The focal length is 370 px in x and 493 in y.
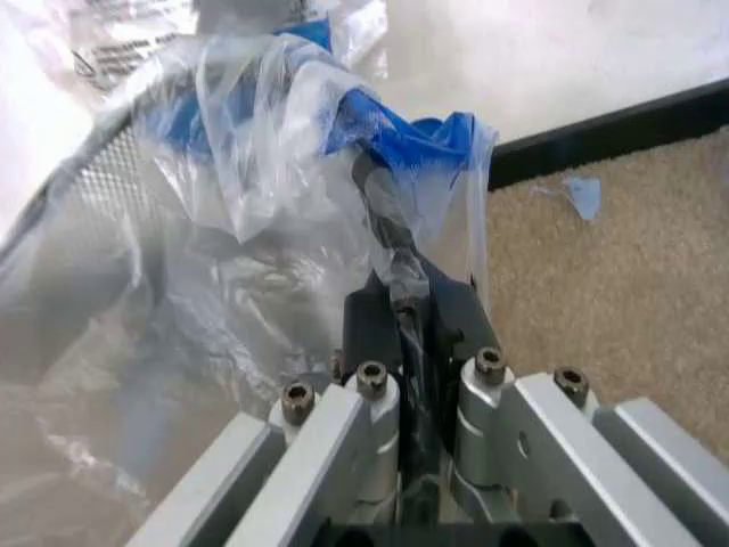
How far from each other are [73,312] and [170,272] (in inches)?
2.05

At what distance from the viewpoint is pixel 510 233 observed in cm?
44.6

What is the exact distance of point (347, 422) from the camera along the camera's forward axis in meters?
0.071

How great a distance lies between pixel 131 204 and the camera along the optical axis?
175mm

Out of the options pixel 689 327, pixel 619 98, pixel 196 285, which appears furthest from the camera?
pixel 619 98

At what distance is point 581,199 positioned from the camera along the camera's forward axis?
1.436 feet

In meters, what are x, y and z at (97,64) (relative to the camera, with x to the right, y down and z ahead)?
(-0.215, -0.132, 0.302)

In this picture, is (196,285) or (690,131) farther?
(690,131)

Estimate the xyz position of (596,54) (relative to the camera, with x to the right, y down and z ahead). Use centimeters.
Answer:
(24.5, -17.3, 37.8)

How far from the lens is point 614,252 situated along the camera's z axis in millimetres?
401

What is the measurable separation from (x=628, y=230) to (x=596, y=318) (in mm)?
96

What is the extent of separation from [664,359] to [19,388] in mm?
479

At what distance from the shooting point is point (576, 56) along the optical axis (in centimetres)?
37.9

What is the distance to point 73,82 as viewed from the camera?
32.0 centimetres

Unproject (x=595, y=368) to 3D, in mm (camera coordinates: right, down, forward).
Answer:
(229, 66, 355)

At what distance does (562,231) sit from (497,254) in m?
0.076

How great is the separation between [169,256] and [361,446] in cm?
14.1

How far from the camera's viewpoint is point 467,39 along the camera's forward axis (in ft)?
1.195

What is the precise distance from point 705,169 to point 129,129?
0.557 meters

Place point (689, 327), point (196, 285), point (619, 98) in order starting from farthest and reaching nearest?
point (619, 98) → point (689, 327) → point (196, 285)

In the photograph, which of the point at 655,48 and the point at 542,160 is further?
the point at 542,160

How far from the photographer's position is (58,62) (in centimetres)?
31.2

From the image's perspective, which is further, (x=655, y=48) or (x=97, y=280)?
(x=655, y=48)
